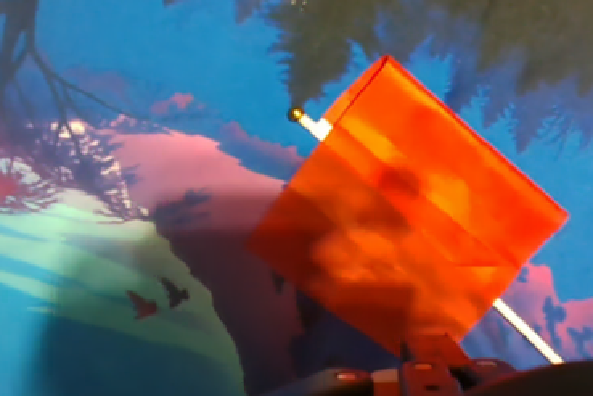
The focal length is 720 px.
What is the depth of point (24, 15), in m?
0.394
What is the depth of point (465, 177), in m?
0.424
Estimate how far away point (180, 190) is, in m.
0.413
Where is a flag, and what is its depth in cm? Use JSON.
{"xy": [405, 226], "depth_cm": 42.6}
